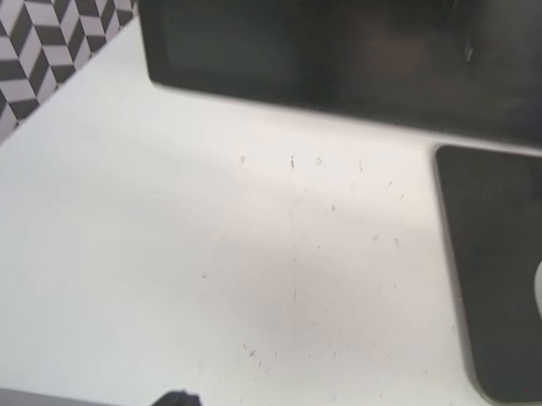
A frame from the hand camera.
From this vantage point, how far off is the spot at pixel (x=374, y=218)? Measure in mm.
Maybe 335 millimeters.
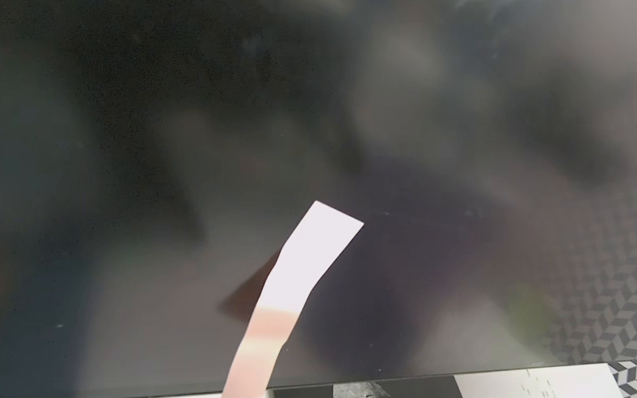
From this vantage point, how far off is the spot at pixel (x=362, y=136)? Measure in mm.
Maybe 114 millimeters.
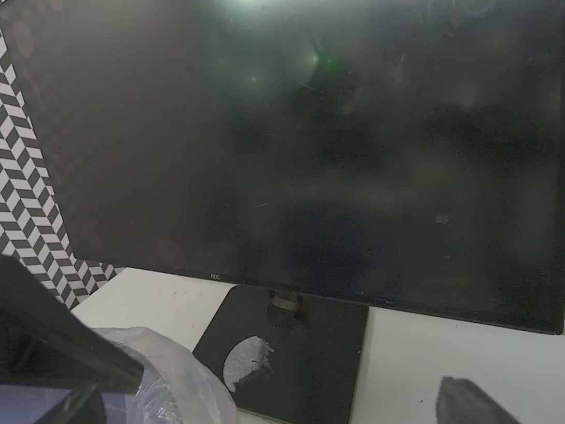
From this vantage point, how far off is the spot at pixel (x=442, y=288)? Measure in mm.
Maybe 288 millimeters.
